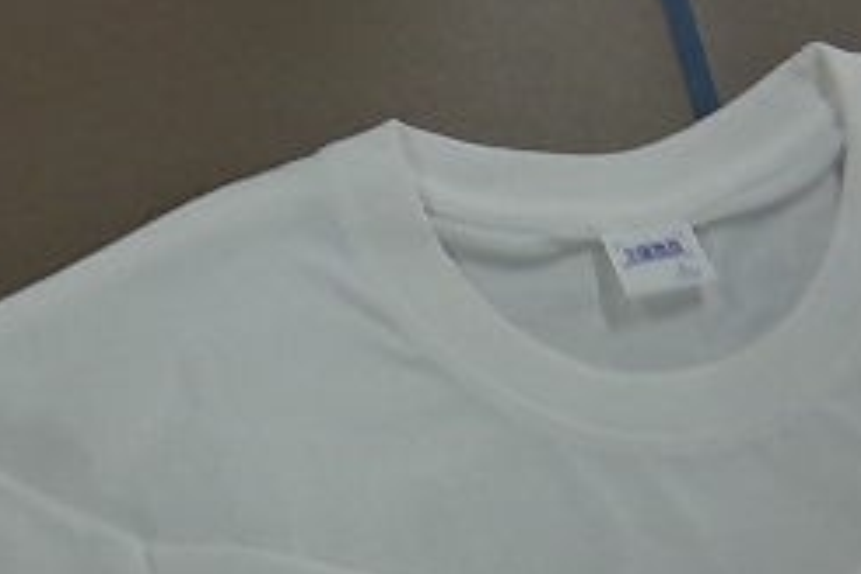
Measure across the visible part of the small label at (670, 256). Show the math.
True size ~ 2.9 cm
Edge pixels: (615, 267), (701, 251)
Apparent size = sqrt((701 - 615)**2 + (267 - 251)**2) = 87 px
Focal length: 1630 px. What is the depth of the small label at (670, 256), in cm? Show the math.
Distance from the camera = focal length * true size / apparent size = 1630 * 2.9 / 87 = 54.3 cm
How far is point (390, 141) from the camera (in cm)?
52.1
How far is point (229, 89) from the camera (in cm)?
52.7
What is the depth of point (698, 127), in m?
0.536
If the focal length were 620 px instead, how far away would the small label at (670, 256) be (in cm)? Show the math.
Distance from the camera = focal length * true size / apparent size = 620 * 2.9 / 87 = 20.7 cm
